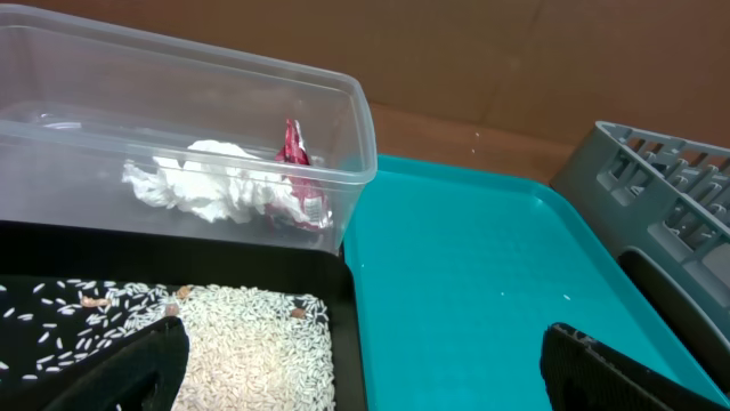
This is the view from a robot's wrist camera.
* **the black tray at x=47, y=250 observed depth:** 23 cm.
* **the black tray at x=47, y=250 L/R:** Left.
